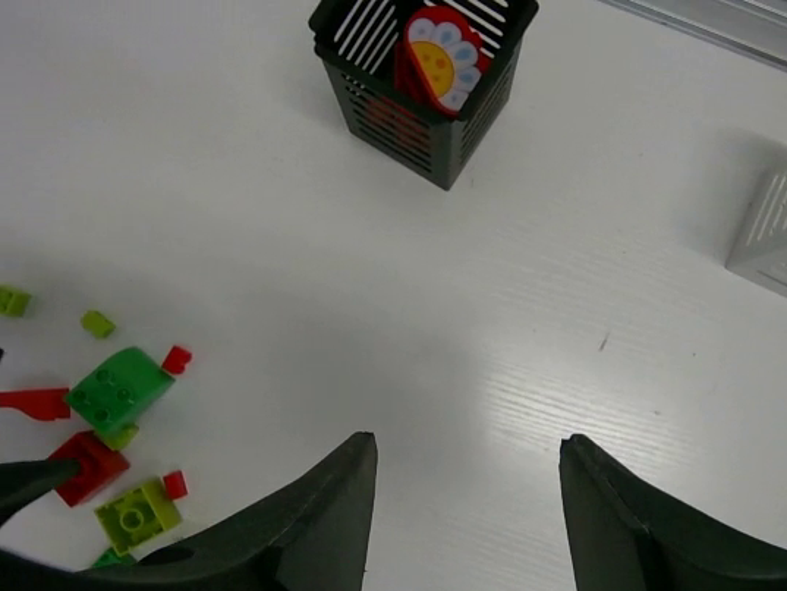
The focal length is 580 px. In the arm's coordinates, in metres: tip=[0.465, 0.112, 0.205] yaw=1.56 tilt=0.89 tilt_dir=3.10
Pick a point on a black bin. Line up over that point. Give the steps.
Black bin: at (358, 32)
Spot straight below the gripper: (455, 406)
Error right in the picture: about -0.051 m
Error up in the picture: about 0.196 m
Picture right, in the arm's axes = (cos(yaw), sin(yaw)) = (cos(1.56), sin(1.56)) = (0.011, 1.000)
Picture up, in the arm's axes = (-sin(yaw), cos(yaw)) = (-1.000, 0.011)
Move = error right * picture right + error up * picture up = -0.051 * (0.011, 1.000) + 0.196 * (-1.000, 0.011) = (-0.197, -0.049) m
Goal = tip + move = (0.465, 0.112) + (-0.197, -0.049) = (0.268, 0.063) m
Length of the move = sqrt((-0.197)^2 + (-0.049)^2) = 0.203 m
Lined up before moving (within 0.02 m)? 0.203 >= 0.02, so no
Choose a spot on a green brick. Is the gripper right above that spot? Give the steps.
Green brick: at (137, 516)
Spot straight below the gripper: (455, 406)
Error right in the picture: about -0.192 m
Error up in the picture: about -0.065 m
Picture right, in the arm's axes = (cos(yaw), sin(yaw)) = (cos(1.56), sin(1.56)) = (0.011, 1.000)
Picture up, in the arm's axes = (-sin(yaw), cos(yaw)) = (-1.000, 0.011)
Move = error right * picture right + error up * picture up = -0.192 * (0.011, 1.000) + (-0.065) * (-1.000, 0.011) = (0.063, -0.193) m
Goal = tip + move = (0.465, 0.112) + (0.063, -0.193) = (0.528, -0.081) m
Length of the move = sqrt(0.063^2 + (-0.193)^2) = 0.203 m
Lined up (within 0.02 m)? 0.203 >= 0.02, so no
